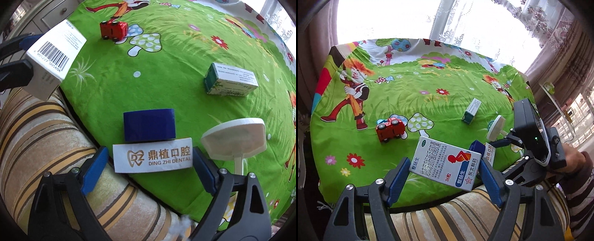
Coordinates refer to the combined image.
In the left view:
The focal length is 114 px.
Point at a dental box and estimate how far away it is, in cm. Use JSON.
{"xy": [152, 155], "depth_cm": 10.3}
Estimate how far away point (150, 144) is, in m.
0.11
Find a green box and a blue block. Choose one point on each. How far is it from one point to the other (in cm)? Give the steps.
Green box: at (231, 80), depth ≈ 9.7 cm
Blue block: at (149, 125), depth ≈ 10.1 cm
Gap in the image plane ≈ 10.0 cm
Depth gap = 10.1 − 9.7 = 0.4 cm
Distance = √(gap in the image plane² + depth gap²) = √(10.0² + 0.4²) = 10.0 cm
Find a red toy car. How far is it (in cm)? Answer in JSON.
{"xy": [113, 30], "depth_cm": 14.5}
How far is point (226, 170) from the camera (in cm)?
6.7
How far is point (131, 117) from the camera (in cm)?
10.5
